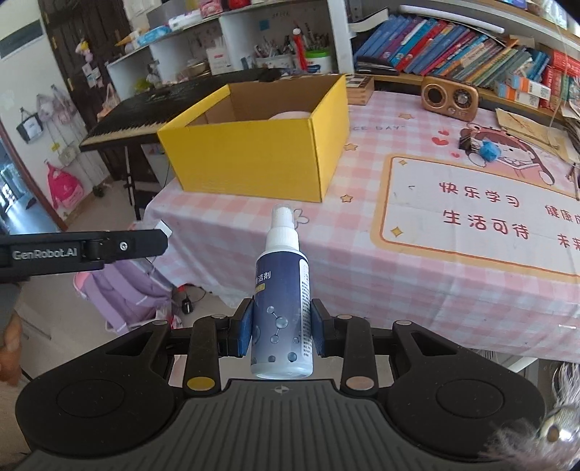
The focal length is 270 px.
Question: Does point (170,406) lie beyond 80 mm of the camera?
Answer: No

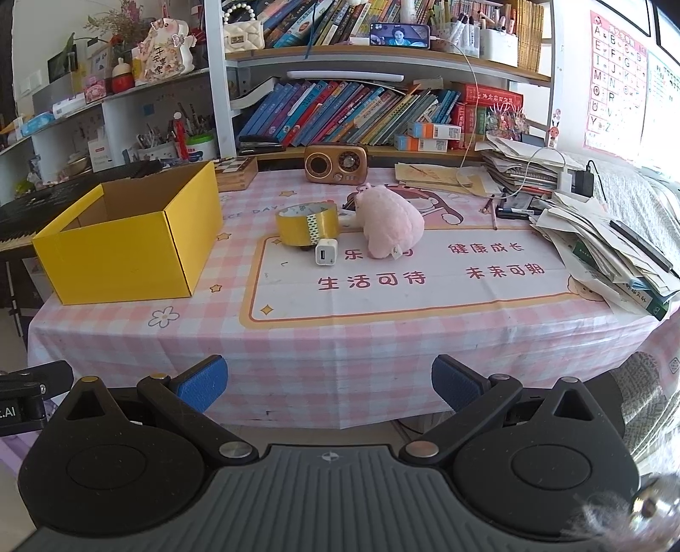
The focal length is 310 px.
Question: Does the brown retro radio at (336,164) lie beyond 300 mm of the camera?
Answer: Yes

